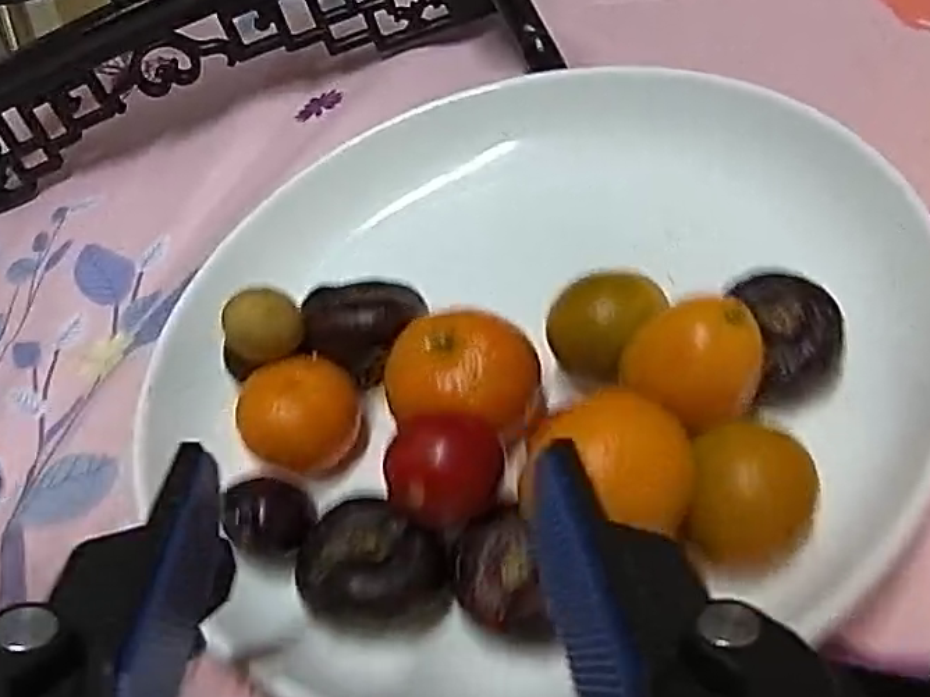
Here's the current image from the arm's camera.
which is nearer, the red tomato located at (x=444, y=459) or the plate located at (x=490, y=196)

red tomato

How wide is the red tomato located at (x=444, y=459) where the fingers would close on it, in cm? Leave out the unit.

3.0

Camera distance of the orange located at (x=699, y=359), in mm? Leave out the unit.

194

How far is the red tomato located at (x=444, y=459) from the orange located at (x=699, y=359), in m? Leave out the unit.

0.067

